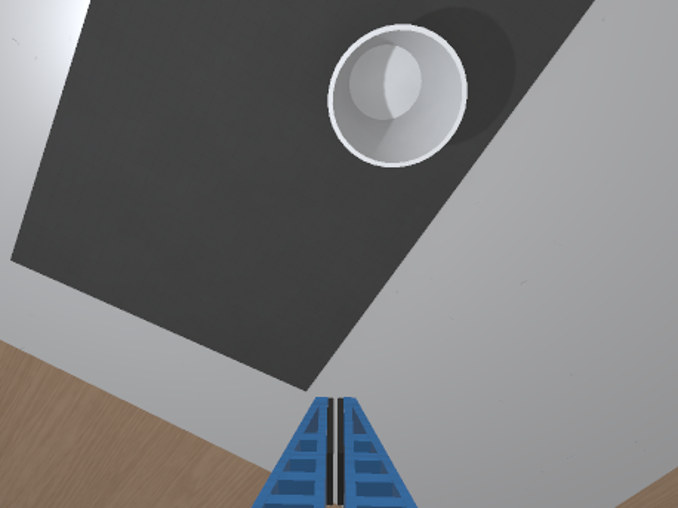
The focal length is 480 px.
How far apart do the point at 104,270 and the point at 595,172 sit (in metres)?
0.440

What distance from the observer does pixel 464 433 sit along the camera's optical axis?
0.547m

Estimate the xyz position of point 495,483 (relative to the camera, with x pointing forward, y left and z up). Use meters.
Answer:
(0.585, -0.184, -0.272)

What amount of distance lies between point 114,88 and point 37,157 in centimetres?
9.6

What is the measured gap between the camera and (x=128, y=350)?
48.9cm

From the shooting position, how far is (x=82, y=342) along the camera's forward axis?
1.587ft

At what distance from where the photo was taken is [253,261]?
44.1 centimetres

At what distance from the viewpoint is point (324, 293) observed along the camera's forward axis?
458 mm

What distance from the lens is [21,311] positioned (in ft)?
1.527

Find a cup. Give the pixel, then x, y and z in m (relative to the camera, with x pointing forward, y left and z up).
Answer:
(397, 95), at (0.372, -0.045, 0.121)

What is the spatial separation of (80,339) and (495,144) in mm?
435

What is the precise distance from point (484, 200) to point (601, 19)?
153 mm

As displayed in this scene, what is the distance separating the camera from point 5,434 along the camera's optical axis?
1.397 metres

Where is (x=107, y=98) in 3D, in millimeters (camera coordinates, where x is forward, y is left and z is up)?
(372, 182, 122)

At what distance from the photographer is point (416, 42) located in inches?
12.46
